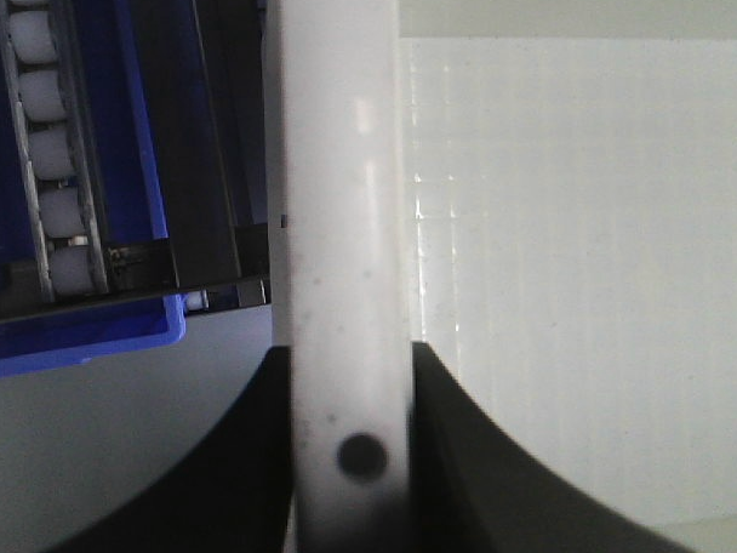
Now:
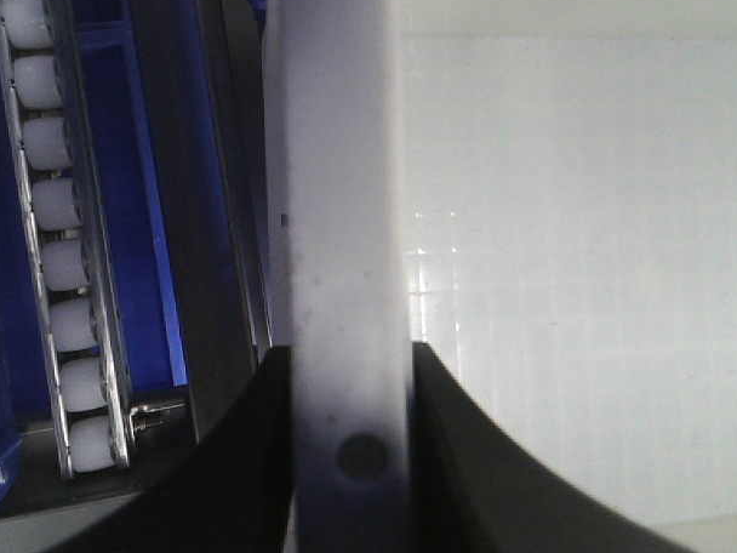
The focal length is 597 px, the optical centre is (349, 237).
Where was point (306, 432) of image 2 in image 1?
moved
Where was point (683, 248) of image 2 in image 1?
[680, 250]
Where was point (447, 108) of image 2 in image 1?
[447, 112]
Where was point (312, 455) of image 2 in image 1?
moved
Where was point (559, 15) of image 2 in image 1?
[557, 19]
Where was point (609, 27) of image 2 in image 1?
[607, 31]
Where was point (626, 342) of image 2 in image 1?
[624, 344]
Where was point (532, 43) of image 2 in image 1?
[531, 47]
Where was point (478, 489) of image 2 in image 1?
on the gripper
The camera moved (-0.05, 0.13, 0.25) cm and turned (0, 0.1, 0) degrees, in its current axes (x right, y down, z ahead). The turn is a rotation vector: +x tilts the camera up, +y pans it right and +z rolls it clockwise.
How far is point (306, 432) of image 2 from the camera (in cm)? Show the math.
Match in image 1: it moved, so can't triangulate
Depth by eye ≈ 8.3 cm
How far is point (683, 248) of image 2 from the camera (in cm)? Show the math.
Match in image 1: (680, 250)
Lens distortion: small
Without the rotation = (680, 250) rotated by (0, -0.1, 0) degrees = (679, 250)
Parallax in x = 679 - 683 = -4 px, too small to triangulate
Depth by eye ≈ 32.4 cm
